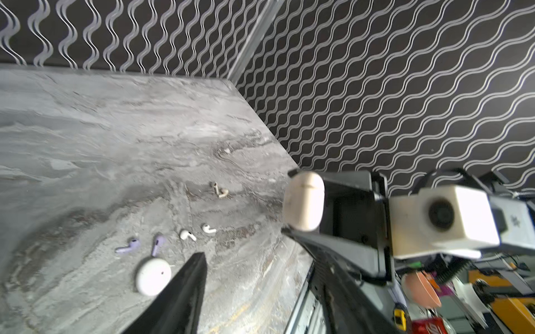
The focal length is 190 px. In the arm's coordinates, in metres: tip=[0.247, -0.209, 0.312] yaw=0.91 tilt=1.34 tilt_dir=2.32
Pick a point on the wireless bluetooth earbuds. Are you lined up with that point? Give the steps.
Wireless bluetooth earbuds: pixel (187, 235)
Spot straight below the gripper: below the picture
Error right in the picture ~ 0.023 m
Error up in the picture ~ 0.141 m
Picture right, in the arm's axes = (cos(yaw), sin(yaw)) = (cos(0.91), sin(0.91)) = (0.614, 0.790)
Picture up, in the arm's axes = (-sin(yaw), cos(yaw)) = (-0.790, 0.614)
Move = error right * picture right + error up * picture up = 0.023 * (0.614, 0.790) + 0.141 * (-0.790, 0.614) = (-0.097, 0.105) m
New position = tip + move = (0.247, -0.209) + (-0.097, 0.105) = (0.150, -0.104) m
Length of the move = sqrt((-0.097)**2 + 0.105**2) = 0.143 m
Lined up (within 0.02 m)? 0.143 >= 0.02, so no
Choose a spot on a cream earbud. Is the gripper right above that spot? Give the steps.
Cream earbud: pixel (223, 194)
Spot straight below the gripper: below the picture
Error right in the picture ~ 0.084 m
Error up in the picture ~ 0.263 m
Picture right, in the arm's axes = (cos(yaw), sin(yaw)) = (cos(0.91), sin(0.91)) = (0.614, 0.790)
Picture up, in the arm's axes = (-sin(yaw), cos(yaw)) = (-0.790, 0.614)
Move = error right * picture right + error up * picture up = 0.084 * (0.614, 0.790) + 0.263 * (-0.790, 0.614) = (-0.156, 0.228) m
New position = tip + move = (0.247, -0.209) + (-0.156, 0.228) = (0.091, 0.019) m
Length of the move = sqrt((-0.156)**2 + 0.228**2) = 0.276 m
Lined up (within 0.02 m)? 0.276 >= 0.02, so no
